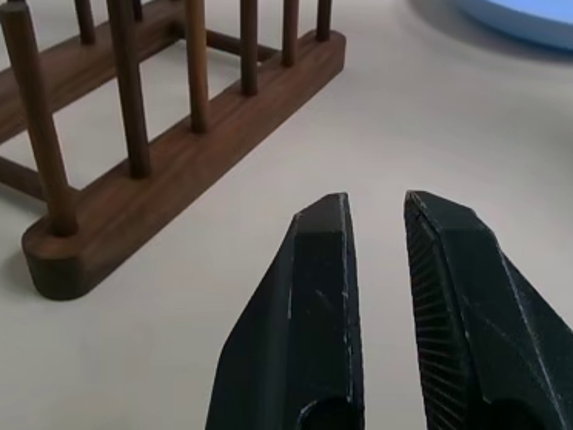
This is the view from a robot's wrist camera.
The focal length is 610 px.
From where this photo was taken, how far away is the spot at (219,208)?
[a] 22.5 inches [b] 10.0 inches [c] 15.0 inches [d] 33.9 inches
b

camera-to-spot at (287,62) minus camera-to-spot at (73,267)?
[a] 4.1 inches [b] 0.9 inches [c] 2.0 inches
a

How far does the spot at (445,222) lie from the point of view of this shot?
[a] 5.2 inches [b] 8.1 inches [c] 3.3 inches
c

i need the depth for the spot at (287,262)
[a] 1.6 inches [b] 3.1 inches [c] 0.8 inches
b

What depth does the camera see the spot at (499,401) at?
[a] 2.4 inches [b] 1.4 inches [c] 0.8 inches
a

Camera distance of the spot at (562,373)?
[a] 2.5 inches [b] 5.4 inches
a

